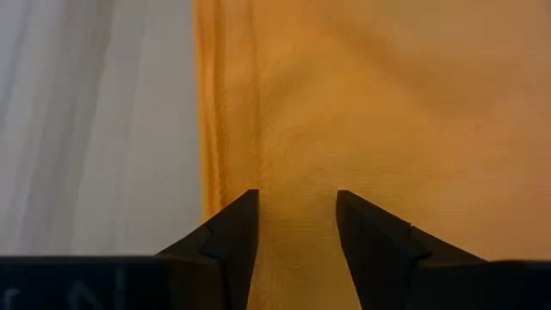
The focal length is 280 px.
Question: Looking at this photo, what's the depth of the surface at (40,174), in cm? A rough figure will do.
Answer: 12

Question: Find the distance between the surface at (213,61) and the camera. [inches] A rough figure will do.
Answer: 5

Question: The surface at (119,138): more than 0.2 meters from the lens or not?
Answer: no

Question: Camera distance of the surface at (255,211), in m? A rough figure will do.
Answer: 0.09

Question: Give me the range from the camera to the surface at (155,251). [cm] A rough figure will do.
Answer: 11

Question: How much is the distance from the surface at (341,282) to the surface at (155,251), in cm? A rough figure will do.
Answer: 7

